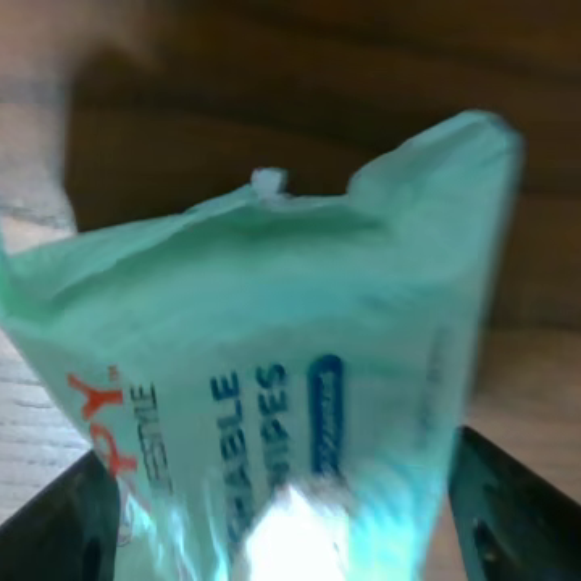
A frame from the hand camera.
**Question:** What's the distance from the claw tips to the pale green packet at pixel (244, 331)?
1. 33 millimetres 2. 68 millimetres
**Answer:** 1

